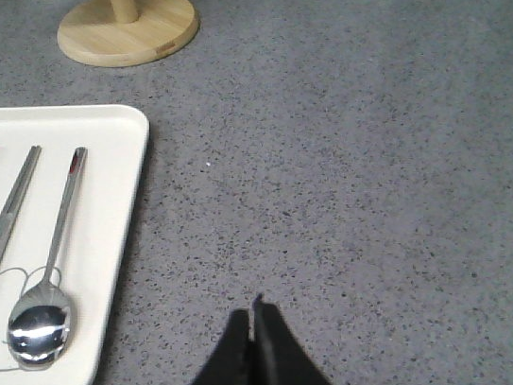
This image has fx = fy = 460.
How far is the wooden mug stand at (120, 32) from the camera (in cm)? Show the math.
Actual size: about 14.3 cm
Edge pixels: (58, 32), (196, 32)
Apparent size = 196 - 58 = 138 px
Distance = focal length * actual size / apparent size = 460 * 14.3 / 138 = 47.7 cm
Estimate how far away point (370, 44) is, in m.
0.470
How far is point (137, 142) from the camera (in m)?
0.383
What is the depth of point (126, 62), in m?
0.459
